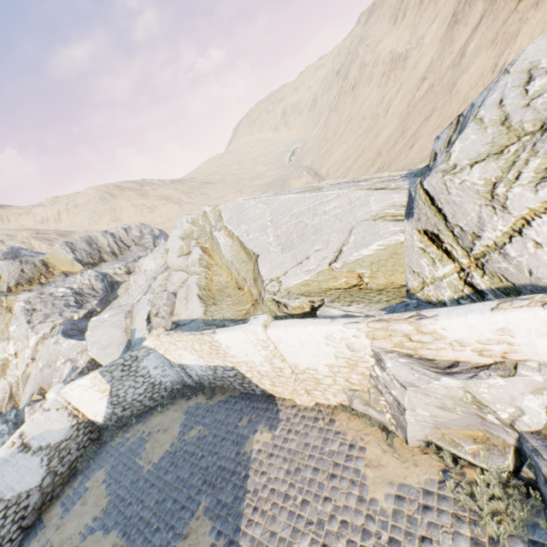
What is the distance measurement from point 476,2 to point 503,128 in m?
49.2

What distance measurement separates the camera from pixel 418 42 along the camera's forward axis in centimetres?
4728

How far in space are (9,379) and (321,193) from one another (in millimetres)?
24647

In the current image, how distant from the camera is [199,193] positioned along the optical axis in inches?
2913

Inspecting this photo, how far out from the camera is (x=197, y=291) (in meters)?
14.4

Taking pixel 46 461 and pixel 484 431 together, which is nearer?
pixel 484 431

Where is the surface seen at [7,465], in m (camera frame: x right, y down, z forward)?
(-10.36, 7.47, 10.64)

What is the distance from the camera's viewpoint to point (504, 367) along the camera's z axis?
452 centimetres

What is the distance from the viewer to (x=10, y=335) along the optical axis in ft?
67.8

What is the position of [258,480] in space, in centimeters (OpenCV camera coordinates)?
(-40, 555, 732)

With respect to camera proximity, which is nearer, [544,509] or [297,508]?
[544,509]

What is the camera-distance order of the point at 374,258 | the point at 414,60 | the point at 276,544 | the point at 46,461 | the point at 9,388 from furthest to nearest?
the point at 414,60, the point at 9,388, the point at 46,461, the point at 374,258, the point at 276,544

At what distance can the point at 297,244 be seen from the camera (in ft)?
34.8

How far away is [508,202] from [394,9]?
94.9 meters

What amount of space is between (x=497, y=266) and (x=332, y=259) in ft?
14.8

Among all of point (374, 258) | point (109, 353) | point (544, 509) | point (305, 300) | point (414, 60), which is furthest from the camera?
point (414, 60)

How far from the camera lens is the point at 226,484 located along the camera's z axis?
774cm

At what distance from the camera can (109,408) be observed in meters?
13.2

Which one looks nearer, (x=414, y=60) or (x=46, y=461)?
(x=46, y=461)

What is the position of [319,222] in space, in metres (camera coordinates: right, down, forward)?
(1.74, -1.93, 10.41)

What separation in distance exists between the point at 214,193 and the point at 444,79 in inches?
2147

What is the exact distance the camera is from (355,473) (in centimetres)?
624

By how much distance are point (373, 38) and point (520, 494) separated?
98077mm
